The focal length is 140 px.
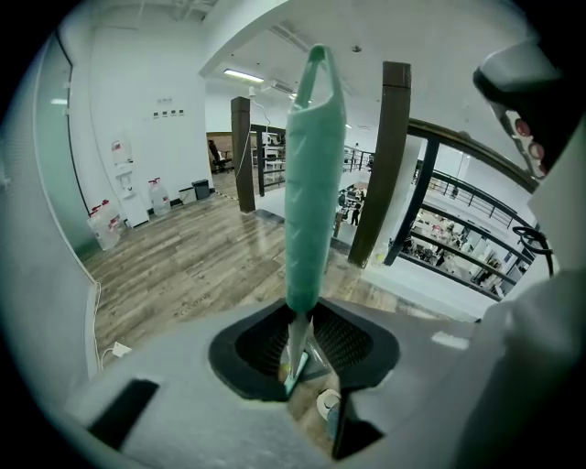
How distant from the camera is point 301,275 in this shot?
7.8cm

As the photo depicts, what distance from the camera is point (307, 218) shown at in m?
0.067

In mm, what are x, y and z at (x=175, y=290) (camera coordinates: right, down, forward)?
(-811, 404, 704)

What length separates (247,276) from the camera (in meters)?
0.885

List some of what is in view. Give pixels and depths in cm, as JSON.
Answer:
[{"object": "green grip", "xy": [315, 183], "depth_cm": 6.1}]

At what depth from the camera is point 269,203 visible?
74.04 inches

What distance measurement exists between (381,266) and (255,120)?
19.371 ft

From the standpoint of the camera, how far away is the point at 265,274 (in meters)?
0.911

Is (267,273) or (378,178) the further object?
(267,273)

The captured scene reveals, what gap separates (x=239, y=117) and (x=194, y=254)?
1.369 meters

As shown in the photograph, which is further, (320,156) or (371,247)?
(371,247)

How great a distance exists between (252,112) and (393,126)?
18.442 ft

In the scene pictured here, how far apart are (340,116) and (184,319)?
0.997 meters

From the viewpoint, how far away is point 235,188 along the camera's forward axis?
2.684 metres

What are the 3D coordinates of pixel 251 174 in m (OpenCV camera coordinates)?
(-0.530, -0.649, 1.500)

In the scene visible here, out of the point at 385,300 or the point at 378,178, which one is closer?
the point at 378,178

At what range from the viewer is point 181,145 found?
5.265ft

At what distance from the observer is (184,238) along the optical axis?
1179 mm
